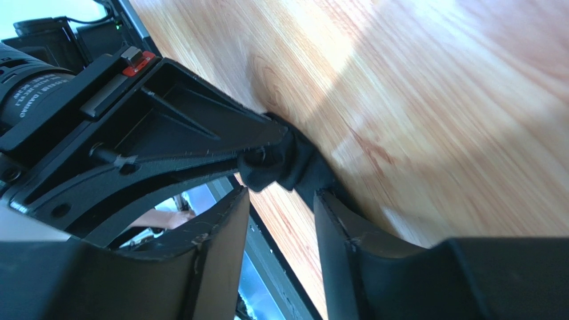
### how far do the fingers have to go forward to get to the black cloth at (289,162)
18 mm.

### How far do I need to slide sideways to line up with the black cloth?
Right: 5 mm.

